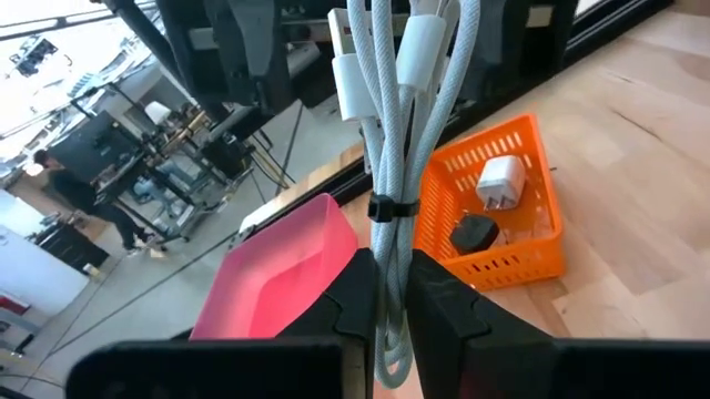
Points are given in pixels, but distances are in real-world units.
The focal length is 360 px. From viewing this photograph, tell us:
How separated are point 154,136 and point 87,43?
51.44 inches

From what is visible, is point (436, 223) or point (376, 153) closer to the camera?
point (376, 153)

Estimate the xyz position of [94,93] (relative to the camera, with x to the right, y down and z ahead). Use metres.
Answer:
(-2.965, -1.231, 3.998)

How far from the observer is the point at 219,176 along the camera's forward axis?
4003 millimetres

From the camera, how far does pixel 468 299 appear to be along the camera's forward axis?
0.236ft

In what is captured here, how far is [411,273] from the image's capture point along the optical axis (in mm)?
93

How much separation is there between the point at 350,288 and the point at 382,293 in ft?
0.059

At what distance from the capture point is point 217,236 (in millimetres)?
3346

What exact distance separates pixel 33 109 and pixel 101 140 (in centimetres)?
122.4

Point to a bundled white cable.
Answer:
(395,132)

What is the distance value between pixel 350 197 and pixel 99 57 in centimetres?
474.0

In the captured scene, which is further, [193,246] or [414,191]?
[193,246]

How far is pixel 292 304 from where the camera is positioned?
1.426ft

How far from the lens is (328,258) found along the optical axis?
1.131 feet

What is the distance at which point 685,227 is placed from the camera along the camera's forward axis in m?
0.229

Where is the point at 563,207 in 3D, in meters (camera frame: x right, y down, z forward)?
(0.171, 0.004, 0.297)

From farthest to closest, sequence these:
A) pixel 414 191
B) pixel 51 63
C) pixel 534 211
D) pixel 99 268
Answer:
pixel 99 268, pixel 51 63, pixel 534 211, pixel 414 191

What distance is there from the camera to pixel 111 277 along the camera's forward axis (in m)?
4.608
